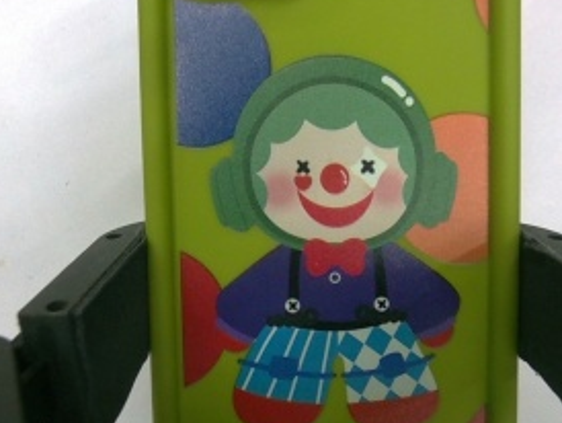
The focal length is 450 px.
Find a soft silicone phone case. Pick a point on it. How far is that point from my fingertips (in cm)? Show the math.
Where the fingertips would meet: pixel (329, 245), depth ≈ 11.4 cm
Soft silicone phone case: pixel (331, 74), depth ≈ 8.1 cm
Forward = object depth − fingertip depth = 8.1 − 11.4 = -3.3 cm
Right of the fingertips ≈ -0.2 cm
Down from the fingertips ≈ -3.3 cm
Distance = √(forward² + right² + down²) = √((-3.3)² + (-0.2)² + (-3.3)²) = 4.7 cm
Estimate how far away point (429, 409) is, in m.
0.085
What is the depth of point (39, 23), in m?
0.180
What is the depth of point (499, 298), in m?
0.084
